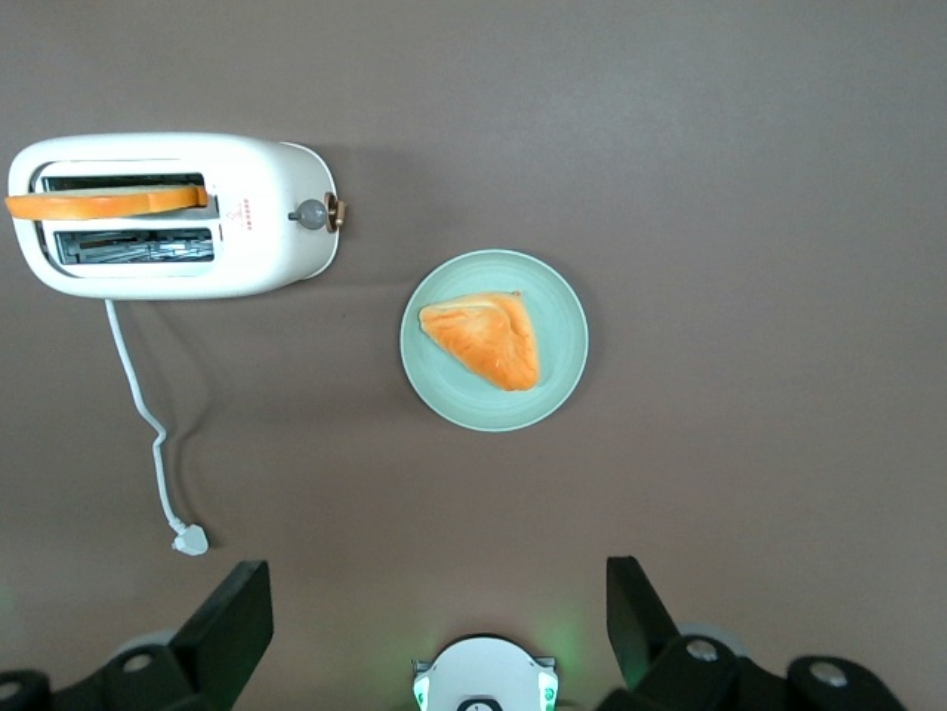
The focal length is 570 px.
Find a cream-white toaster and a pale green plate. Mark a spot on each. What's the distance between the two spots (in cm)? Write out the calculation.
Cream-white toaster: at (178, 215), depth ≈ 44.8 cm
Pale green plate: at (563, 385), depth ≈ 62.3 cm
Gap across the image ≈ 35.9 cm
Depth gap = 62.3 - 44.8 = 17.5 cm
Distance = √(gap across the image² + depth gap²) = √(35.9² + 17.5²) = 39.9 cm
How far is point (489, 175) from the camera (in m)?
0.581
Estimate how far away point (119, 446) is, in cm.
67.6
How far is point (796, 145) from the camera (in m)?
0.563
